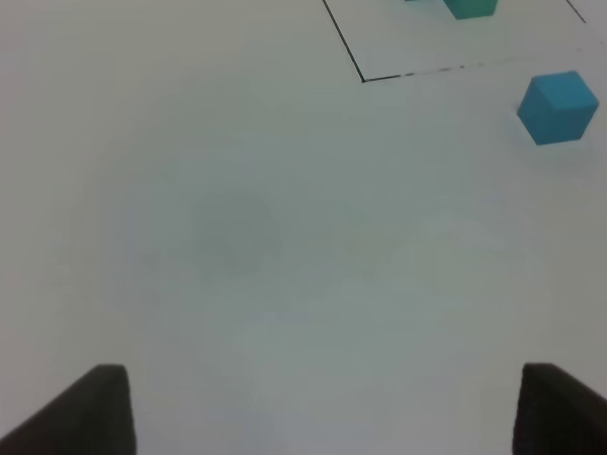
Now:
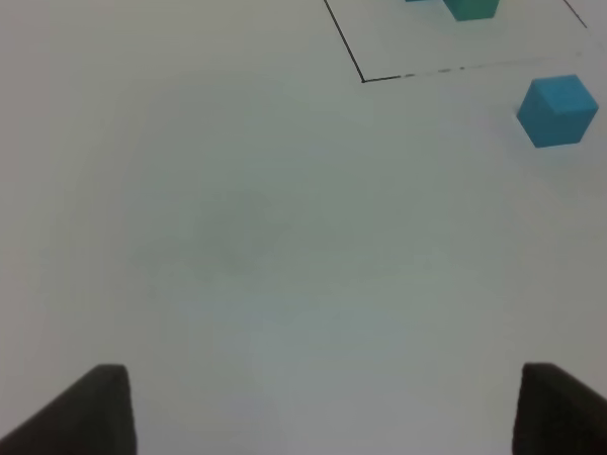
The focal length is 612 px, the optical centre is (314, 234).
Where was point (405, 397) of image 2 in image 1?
[406, 398]
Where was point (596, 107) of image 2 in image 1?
[596, 104]
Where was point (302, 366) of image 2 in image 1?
[303, 367]
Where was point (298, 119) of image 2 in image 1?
[298, 120]
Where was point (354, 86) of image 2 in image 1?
[353, 86]
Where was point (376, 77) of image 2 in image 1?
[376, 76]
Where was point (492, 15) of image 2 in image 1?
[491, 13]
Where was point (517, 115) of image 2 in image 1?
[517, 113]
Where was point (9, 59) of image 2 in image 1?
[8, 63]
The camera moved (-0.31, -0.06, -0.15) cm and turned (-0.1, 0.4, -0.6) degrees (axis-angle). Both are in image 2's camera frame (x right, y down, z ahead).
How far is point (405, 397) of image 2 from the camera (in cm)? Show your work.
In image 1: (406, 398)
Lens distortion: small
Corrected for the turn = (406, 398) rotated by (0.1, -0.4, 0.6) degrees = (400, 398)
Disparity in x = 400 - 405 = -5 px, too small to triangulate
Depth by eye ≈ 35.5 cm
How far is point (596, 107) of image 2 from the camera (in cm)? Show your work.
In image 1: (596, 104)
Lens distortion: small
Corrected for the turn = (596, 104) rotated by (0.1, -0.4, 0.6) degrees = (592, 106)
Disparity in x = 592 - 596 = -4 px, too small to triangulate
Depth by eye ≈ 46.6 cm
